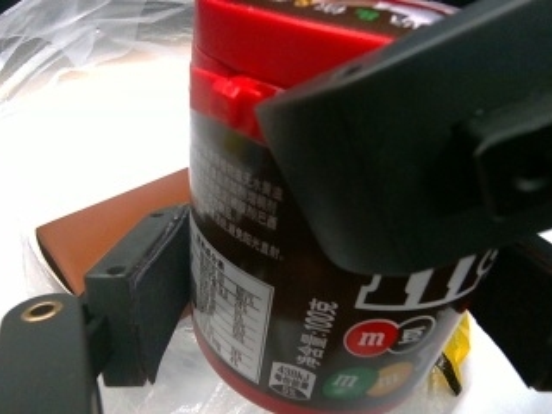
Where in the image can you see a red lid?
(283, 40)

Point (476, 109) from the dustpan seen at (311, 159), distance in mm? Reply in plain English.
I don't see any dustpan in this image.

